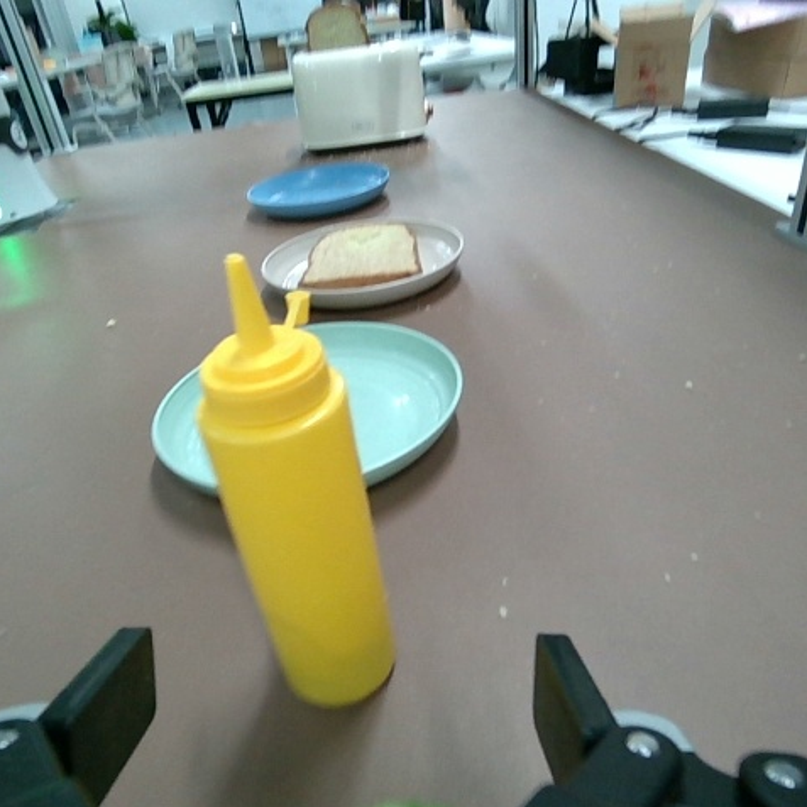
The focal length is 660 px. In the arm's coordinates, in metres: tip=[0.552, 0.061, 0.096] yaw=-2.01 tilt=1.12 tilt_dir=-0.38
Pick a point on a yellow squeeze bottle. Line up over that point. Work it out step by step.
Yellow squeeze bottle: at (274, 418)
Going straight down, the gripper lands: below the image
Error right in the image: about -0.017 m
Error up in the image: about 0.051 m
Image right, in the arm's axes = (cos(yaw), sin(yaw)) = (cos(-2.01), sin(-2.01)) = (-0.425, -0.905)
Image up, in the arm's axes = (-sin(yaw), cos(yaw)) = (0.905, -0.425)
Move = error right * image right + error up * image up = -0.017 * (-0.425, -0.905) + 0.051 * (0.905, -0.425) = (0.053, -0.006) m
New position = tip + move = (0.552, 0.061) + (0.053, -0.006) = (0.605, 0.055) m
Length of the move = sqrt(0.053^2 + (-0.006)^2) = 0.053 m
Lined up before moving (within 0.02 m)? 0.053 >= 0.02, so no
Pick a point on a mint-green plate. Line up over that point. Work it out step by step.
Mint-green plate: at (406, 381)
Going straight down, the gripper lands: below the image
Error right in the image: about 0.012 m
Error up in the image: about 0.287 m
Image right, in the arm's axes = (cos(yaw), sin(yaw)) = (cos(-2.01), sin(-2.01)) = (-0.425, -0.905)
Image up, in the arm's axes = (-sin(yaw), cos(yaw)) = (0.905, -0.425)
Move = error right * image right + error up * image up = 0.012 * (-0.425, -0.905) + 0.287 * (0.905, -0.425) = (0.255, -0.133) m
New position = tip + move = (0.552, 0.061) + (0.255, -0.133) = (0.807, -0.072) m
Length of the move = sqrt(0.255^2 + (-0.133)^2) = 0.288 m
Lined up before moving (within 0.02 m)? 0.288 >= 0.02, so no
